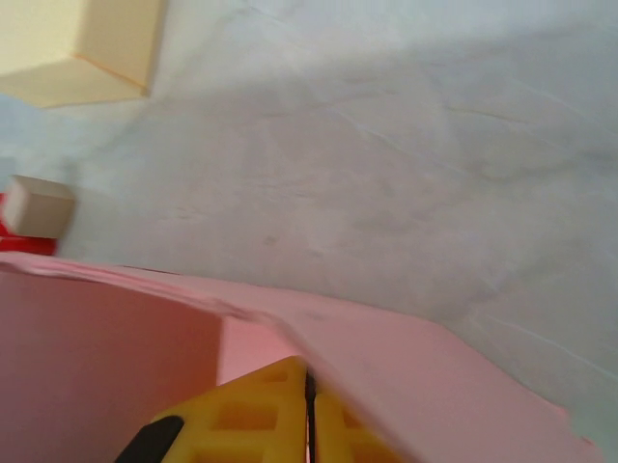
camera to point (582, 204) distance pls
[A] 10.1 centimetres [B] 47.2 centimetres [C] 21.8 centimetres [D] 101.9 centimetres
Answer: [A]
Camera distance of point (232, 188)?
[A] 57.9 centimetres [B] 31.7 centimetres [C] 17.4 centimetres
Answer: [C]
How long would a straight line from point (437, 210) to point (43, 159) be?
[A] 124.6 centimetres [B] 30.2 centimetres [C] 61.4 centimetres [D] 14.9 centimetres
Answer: [B]
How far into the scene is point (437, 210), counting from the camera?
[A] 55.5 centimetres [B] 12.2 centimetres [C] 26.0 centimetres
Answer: [B]
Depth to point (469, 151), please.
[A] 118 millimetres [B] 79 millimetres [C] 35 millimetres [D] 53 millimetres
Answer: [A]
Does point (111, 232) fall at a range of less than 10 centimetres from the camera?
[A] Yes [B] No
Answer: [B]
